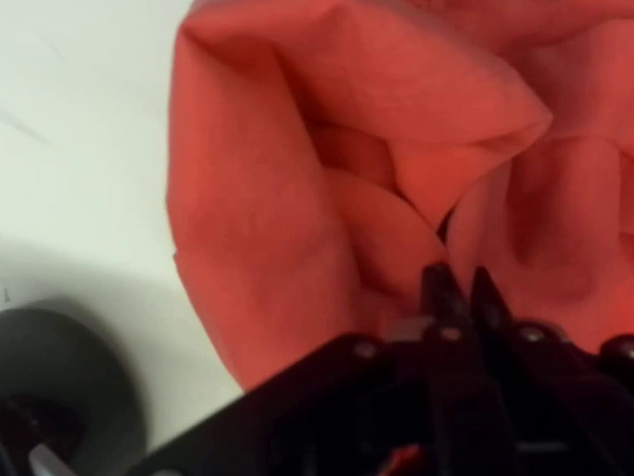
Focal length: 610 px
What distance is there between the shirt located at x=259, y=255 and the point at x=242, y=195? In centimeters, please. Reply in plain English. The estimated distance from the point at x=242, y=195 to the shirt located at x=259, y=255 is 1.6 cm.
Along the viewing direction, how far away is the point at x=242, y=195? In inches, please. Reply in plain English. From the lens, the point at x=242, y=195 is about 6.1 in away.
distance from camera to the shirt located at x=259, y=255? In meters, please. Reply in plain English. The distance from the camera to the shirt located at x=259, y=255 is 0.158 m.
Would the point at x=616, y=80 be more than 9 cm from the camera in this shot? yes
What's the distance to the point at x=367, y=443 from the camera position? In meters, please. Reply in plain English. The point at x=367, y=443 sits 0.124 m from the camera.
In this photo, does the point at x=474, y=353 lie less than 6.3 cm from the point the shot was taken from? no
